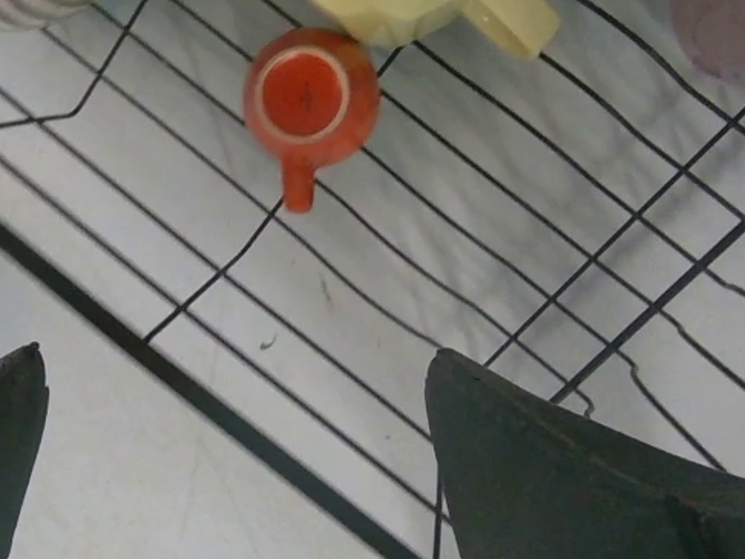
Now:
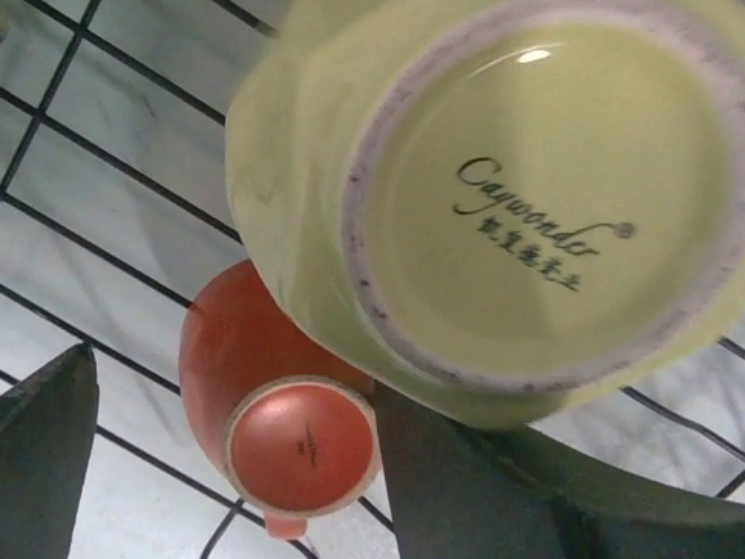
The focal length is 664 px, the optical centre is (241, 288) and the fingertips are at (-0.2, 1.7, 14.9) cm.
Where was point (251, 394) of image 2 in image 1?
[278, 59]
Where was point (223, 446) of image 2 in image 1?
[257, 90]
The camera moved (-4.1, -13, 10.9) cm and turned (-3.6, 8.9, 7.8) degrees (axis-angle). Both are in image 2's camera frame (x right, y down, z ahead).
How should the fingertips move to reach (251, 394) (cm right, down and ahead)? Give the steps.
Match in image 1: (278, 59)
Lens distortion: small
With the camera's turn undone = (278, 59) rotated by (3.6, -8.9, -7.8) degrees = (139, 14)
Disparity in y = 14 - 394 = -380 px
Pixels from centre = 14 - 288 = -274 px
Depth = (focal length * move down - pixels from centre * move ahead) / disparity = (664 * (-13) - (-274) * 10.9) / (-380) = (-8632 - (-2986.6)) / (-380) = -5645.4 / (-380) = 14.9 cm
Right of the camera = (x - centre x) * depth / focal length = (251 - 241) * 14.9 / 664 = 0.2 cm
Down from the camera = (y - centre y) * depth / focal length = (394 - 288) * 14.9 / 664 = 2.4 cm
Offset = (right, down, depth) - fingertips = (0.2, 2.4, 14.9) - (-0.2, 1.7, 14.9) = (0.4, 0.7, 0.0) cm
If I closed now, would that point be between the fingertips? yes
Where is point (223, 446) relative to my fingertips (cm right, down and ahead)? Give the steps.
Match in image 1: (257, 90)
Lens distortion: small
With the camera's turn undone = (257, 90) rotated by (3.6, -8.9, -7.8) degrees = (122, 48)
Disparity in y = 48 - 446 = -398 px
Pixels from centre = 48 - 288 = -240 px
Depth = (focal length * move down - pixels from centre * move ahead) / disparity = (664 * (-13) - (-240) * 10.9) / (-398) = (-8632 - (-2616)) / (-398) = -6016 / (-398) = 15.1 cm
Right of the camera = (x - centre x) * depth / focal length = (223 - 241) * 15.1 / 664 = -0.4 cm
Down from the camera = (y - centre y) * depth / focal length = (446 - 288) * 15.1 / 664 = 3.6 cm
Offset = (right, down, depth) - fingertips = (-0.4, 3.6, 15.1) - (-0.2, 1.7, 14.9) = (-0.2, 1.9, 0.2) cm
If I closed now, would that point be between the fingertips? maybe
